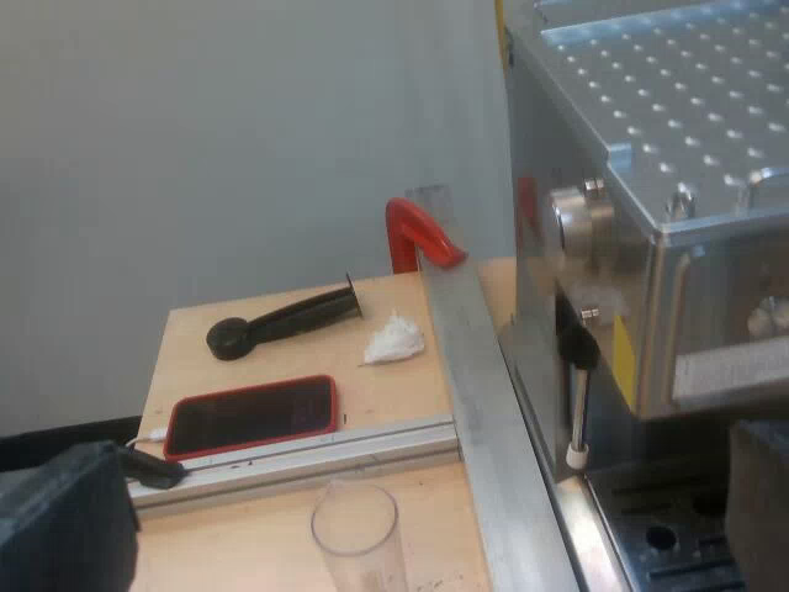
<question>Give me the direct distance from the red clamp @ column 419, row 234 to the steam wand @ column 580, row 402. I need it in centimetres. Digits only.</question>
<answer>35.1</answer>
<question>How wide must the gripper open to fit around the white tissue, in centimetres? Digits only.</question>
<answer>5.1</answer>
<question>Which lies at the greater depth: the red-cased phone or the round metal knob?</question>
<answer>red-cased phone</answer>
<question>Actual length of the red-cased phone, please. I need it in centimetres. Digits only.</question>
<answer>15.3</answer>
